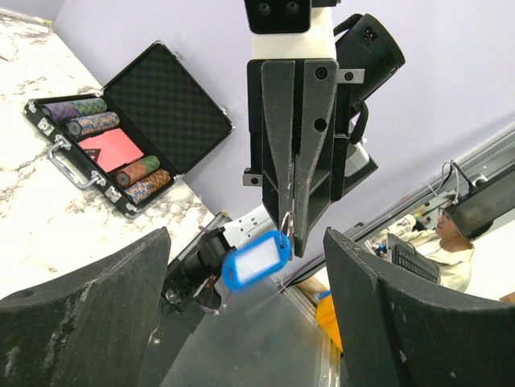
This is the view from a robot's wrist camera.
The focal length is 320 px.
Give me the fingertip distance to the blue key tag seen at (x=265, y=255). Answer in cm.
1.5
